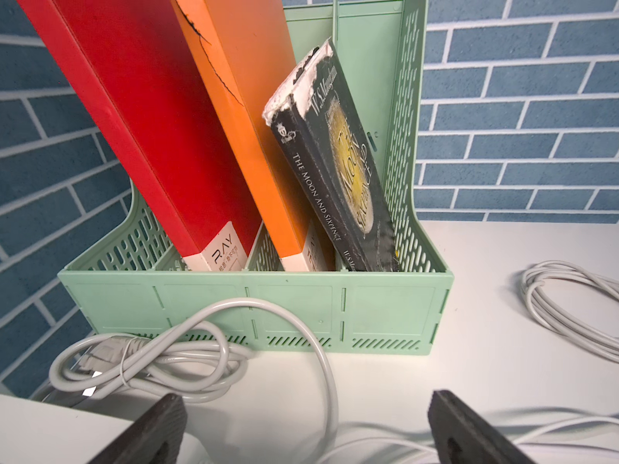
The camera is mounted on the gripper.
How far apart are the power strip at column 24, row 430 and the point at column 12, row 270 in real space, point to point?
About 16.0 cm

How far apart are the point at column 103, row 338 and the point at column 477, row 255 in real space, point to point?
About 43.1 cm

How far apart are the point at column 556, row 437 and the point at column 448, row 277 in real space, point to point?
About 12.6 cm

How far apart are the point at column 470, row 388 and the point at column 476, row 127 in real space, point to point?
About 34.0 cm

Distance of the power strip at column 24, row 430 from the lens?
About 14.8 cm

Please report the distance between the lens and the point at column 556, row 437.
About 17.8 cm

